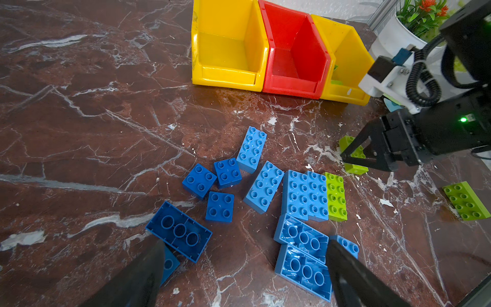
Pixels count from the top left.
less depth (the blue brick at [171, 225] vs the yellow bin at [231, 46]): the blue brick
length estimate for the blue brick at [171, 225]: 2.5 inches
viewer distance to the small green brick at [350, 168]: 12.1 inches
